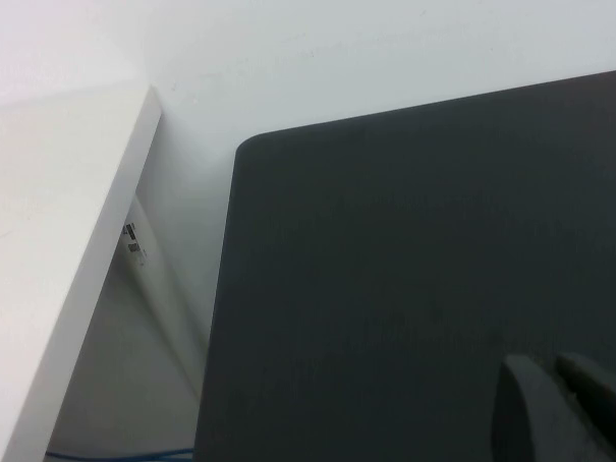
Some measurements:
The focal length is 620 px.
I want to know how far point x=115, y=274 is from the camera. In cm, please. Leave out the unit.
67.8

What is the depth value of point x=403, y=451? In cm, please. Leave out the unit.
34.0

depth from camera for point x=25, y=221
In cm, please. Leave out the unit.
44.4

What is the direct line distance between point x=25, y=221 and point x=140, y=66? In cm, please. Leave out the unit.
19.7

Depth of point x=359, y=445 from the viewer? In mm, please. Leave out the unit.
346

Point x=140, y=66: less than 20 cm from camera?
Nope.

